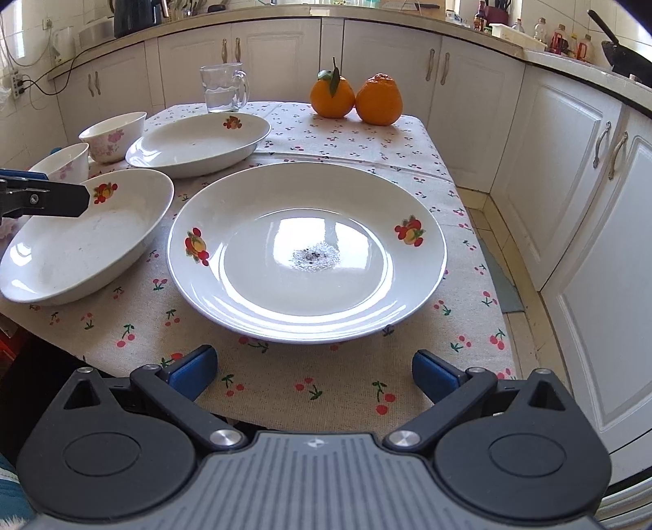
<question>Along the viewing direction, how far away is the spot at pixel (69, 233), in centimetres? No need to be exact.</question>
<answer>22</answer>
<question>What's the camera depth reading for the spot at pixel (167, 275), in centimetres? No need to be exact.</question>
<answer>20</answer>
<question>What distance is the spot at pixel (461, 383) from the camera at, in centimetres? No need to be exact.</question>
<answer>9</answer>
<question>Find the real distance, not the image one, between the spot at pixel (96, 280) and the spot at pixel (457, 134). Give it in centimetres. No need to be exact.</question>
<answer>135</answer>
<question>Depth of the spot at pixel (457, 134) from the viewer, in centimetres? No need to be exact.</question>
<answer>110</answer>
